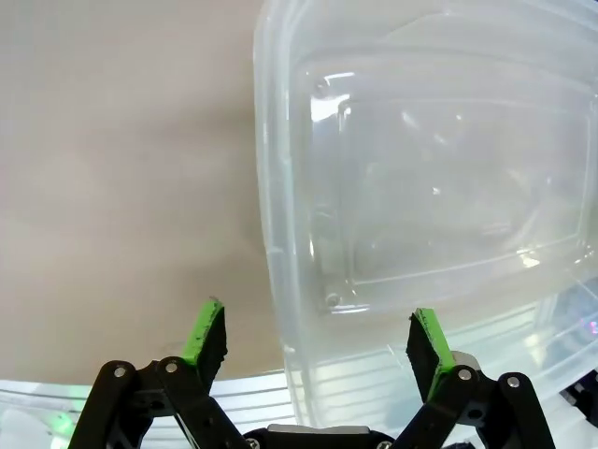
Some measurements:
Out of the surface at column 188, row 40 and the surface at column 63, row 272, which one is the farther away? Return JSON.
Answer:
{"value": "surface at column 63, row 272"}
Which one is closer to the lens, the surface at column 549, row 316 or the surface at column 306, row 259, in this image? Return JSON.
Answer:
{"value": "surface at column 306, row 259"}
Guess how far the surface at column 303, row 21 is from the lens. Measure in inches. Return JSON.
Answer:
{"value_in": 6.3}
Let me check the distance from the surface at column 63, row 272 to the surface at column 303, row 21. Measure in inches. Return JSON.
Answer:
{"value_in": 8.2}
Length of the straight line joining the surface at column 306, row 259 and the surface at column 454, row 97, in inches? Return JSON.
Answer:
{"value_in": 5.4}
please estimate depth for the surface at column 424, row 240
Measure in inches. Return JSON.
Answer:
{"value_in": 8.4}
